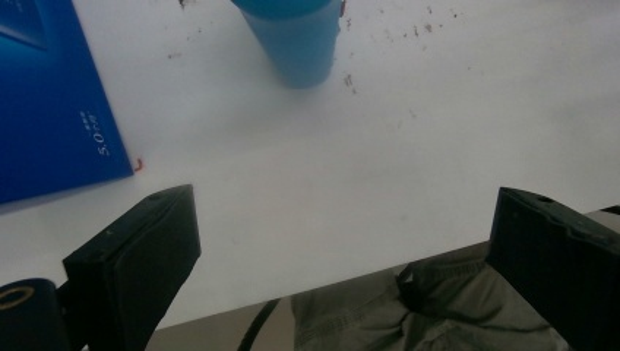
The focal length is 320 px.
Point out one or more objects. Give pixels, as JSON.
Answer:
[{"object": "light blue cup", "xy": [296, 44]}]

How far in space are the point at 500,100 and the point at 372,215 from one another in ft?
0.464

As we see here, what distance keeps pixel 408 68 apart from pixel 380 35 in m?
0.034

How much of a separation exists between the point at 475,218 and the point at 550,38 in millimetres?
156

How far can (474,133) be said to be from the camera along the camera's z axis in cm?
26.2

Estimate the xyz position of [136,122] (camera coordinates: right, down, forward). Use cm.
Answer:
(-14.3, -4.4, 26.1)

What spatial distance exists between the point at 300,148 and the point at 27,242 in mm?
252

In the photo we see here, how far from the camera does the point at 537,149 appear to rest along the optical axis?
0.263 meters

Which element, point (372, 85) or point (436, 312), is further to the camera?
point (436, 312)

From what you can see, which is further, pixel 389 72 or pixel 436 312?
pixel 436 312

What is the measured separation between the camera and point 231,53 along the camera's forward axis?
254 millimetres

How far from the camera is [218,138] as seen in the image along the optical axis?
10.35 inches

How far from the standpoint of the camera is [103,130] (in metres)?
0.240

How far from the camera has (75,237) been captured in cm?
27.4

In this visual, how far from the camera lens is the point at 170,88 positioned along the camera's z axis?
258mm

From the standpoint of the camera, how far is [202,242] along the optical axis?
10.81 inches

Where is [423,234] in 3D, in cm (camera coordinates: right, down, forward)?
(9.7, 5.1, 27.3)

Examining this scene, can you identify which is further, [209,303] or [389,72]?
[209,303]
